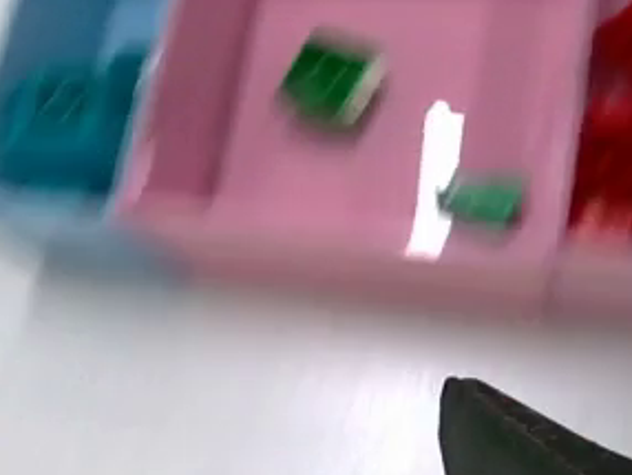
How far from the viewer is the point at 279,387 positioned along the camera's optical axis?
34.9 centimetres

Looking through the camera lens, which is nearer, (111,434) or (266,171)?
(111,434)

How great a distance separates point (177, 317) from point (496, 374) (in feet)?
0.438

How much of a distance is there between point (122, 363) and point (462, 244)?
0.164 m

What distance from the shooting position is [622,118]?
1.097 ft

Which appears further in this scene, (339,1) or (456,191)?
(339,1)

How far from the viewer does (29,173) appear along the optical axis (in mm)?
359

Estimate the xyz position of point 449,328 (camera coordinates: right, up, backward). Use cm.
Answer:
(5.1, -3.6, -34.5)

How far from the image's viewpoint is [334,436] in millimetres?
338

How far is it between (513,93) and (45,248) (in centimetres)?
20.9

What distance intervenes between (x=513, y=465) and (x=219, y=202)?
278mm

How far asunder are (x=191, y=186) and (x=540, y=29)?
0.159 m

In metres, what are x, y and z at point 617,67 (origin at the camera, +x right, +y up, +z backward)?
(0.115, 0.065, -0.354)

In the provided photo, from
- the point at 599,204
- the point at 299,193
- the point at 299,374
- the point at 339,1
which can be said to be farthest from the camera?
the point at 339,1

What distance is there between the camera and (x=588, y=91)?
0.359 meters

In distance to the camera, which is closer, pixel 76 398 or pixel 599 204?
pixel 599 204

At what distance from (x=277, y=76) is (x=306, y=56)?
3.0 centimetres

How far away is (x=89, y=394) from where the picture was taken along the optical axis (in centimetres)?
36.5

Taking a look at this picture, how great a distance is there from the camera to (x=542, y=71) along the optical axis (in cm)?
37.2

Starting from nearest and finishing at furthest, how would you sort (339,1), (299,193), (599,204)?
(599,204) → (299,193) → (339,1)

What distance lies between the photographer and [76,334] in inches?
14.84

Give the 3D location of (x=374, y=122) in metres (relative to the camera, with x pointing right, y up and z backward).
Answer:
(0.024, 0.048, -0.380)

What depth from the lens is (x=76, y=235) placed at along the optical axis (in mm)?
342
